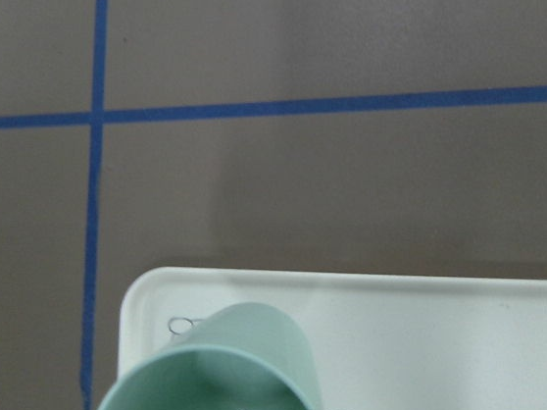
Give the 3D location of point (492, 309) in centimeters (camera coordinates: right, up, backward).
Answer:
(13.2, -6.3, -27.0)

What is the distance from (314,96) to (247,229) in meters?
0.100

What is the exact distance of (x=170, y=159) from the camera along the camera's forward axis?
321 mm

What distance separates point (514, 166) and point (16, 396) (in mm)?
385

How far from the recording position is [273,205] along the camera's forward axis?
304 millimetres

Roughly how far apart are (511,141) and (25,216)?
1.128 feet

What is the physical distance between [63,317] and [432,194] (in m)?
0.275

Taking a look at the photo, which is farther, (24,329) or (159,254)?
(24,329)

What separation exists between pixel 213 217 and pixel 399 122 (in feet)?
0.457

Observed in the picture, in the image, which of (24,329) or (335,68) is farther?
(24,329)

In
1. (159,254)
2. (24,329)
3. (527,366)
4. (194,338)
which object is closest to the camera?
(194,338)

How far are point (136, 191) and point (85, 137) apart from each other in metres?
0.058

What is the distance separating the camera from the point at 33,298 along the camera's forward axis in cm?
34.4

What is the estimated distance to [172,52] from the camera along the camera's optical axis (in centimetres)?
32.3

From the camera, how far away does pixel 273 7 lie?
307mm

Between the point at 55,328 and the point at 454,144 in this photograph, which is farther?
the point at 55,328

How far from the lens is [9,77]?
0.353m

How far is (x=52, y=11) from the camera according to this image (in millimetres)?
346

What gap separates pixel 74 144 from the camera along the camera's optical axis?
33.8 centimetres

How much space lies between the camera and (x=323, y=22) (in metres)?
0.299

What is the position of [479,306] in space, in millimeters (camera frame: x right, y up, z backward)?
(125, -61, -271)

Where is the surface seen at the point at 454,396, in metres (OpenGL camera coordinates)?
(0.110, -0.116, -0.274)

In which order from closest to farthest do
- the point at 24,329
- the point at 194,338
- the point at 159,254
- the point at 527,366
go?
the point at 194,338 → the point at 527,366 → the point at 159,254 → the point at 24,329
